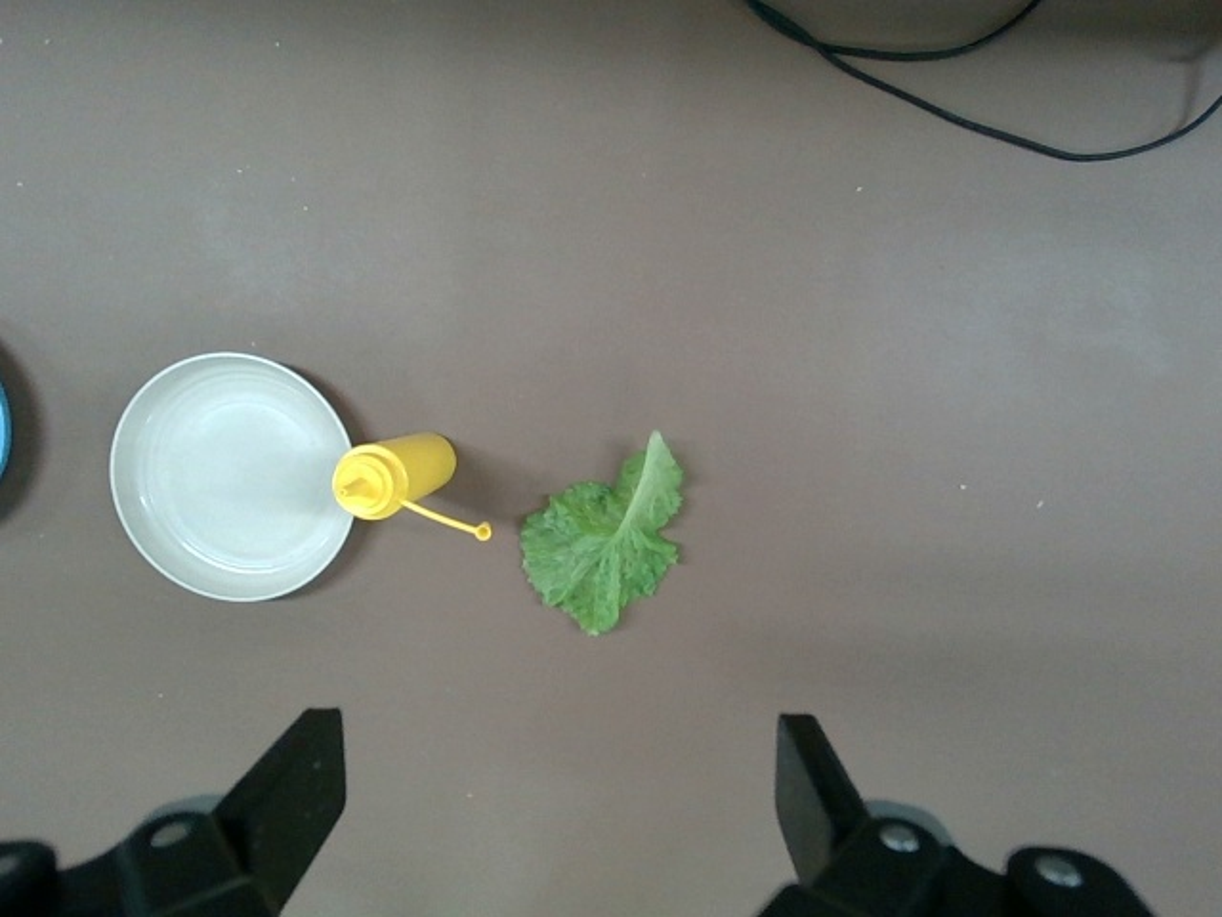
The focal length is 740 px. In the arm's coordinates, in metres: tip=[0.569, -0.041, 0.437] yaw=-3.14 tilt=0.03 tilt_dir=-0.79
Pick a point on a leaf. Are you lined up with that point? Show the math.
Leaf: at (596, 554)
Going straight down, the gripper lands at: (610, 486)
Offset right in the picture ~ -0.011 m
Offset up in the picture ~ -0.054 m
Picture right, in the arm's axes = (cos(yaw), sin(yaw)) = (cos(-3.14), sin(-3.14)) = (-1.000, -0.002)
Picture up, in the arm's axes = (-sin(yaw), cos(yaw)) = (0.002, -1.000)
Move = offset right * picture right + offset up * picture up = -0.011 * (-1.000, -0.002) + (-0.054) * (0.002, -1.000) = (0.011, 0.054) m
Goal = tip + move = (0.569, -0.041) + (0.011, 0.054) = (0.580, 0.013) m
Length of the move = sqrt(0.011**2 + 0.054**2) = 0.055 m
Lined up (within 0.02 m)? 0.055 >= 0.02, so no
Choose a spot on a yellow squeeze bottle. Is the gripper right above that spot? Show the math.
Yellow squeeze bottle: at (379, 478)
Going straight down, the gripper lands at: (610, 486)
Offset right in the picture ~ -0.137 m
Offset up in the picture ~ 0.024 m
Picture right, in the arm's axes = (cos(yaw), sin(yaw)) = (cos(-3.14), sin(-3.14)) = (-1.000, -0.002)
Picture up, in the arm's axes = (-sin(yaw), cos(yaw)) = (0.002, -1.000)
Move = offset right * picture right + offset up * picture up = -0.137 * (-1.000, -0.002) + 0.024 * (0.002, -1.000) = (0.137, -0.024) m
Goal = tip + move = (0.569, -0.041) + (0.137, -0.024) = (0.706, -0.065) m
Length of the move = sqrt(0.137**2 + (-0.024)**2) = 0.139 m
Lined up (within 0.02 m)? 0.139 >= 0.02, so no
